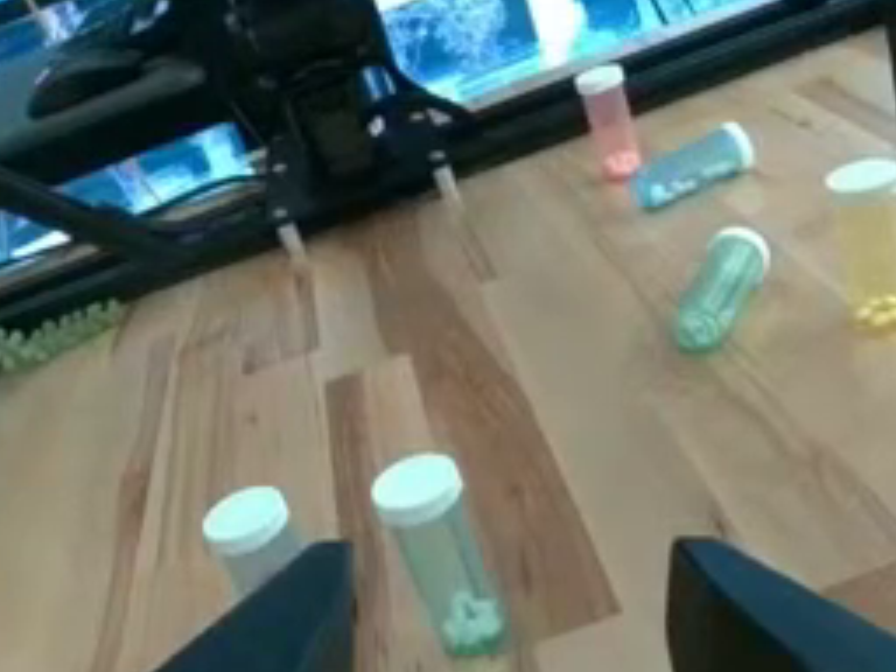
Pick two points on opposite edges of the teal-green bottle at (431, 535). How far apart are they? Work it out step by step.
Actual size ≈ 6.7 cm
Edge pixels: (406, 457), (470, 657)
Size in pixels = √((470 − 406)² + (657 − 457)²) = 210 px
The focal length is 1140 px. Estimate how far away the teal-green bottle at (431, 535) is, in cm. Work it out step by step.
Depth = focal length × actual size / size in pixels = 1140 × 6.7 / 210 = 36.4 cm
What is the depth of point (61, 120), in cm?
105.9
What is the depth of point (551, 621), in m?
0.356
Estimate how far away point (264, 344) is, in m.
0.613
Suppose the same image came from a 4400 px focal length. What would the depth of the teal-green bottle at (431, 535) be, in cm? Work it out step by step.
Depth = focal length × actual size / size in pixels = 4400 × 6.7 / 210 = 140.4 cm
